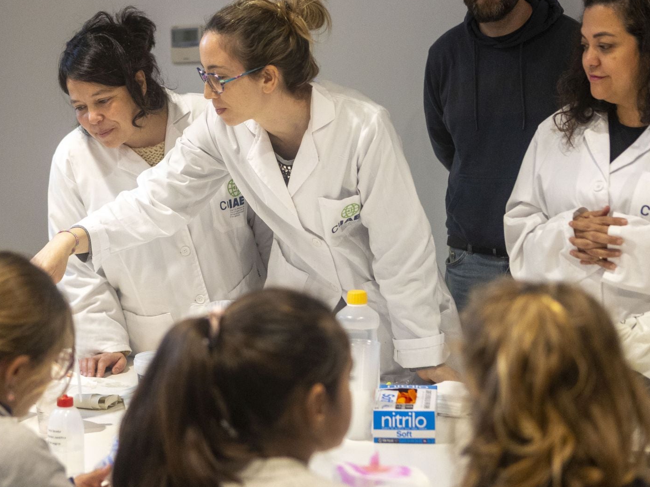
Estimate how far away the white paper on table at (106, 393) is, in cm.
197.0
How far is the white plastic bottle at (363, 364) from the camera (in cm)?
177.1
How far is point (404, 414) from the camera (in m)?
1.682
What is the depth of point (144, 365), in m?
1.918
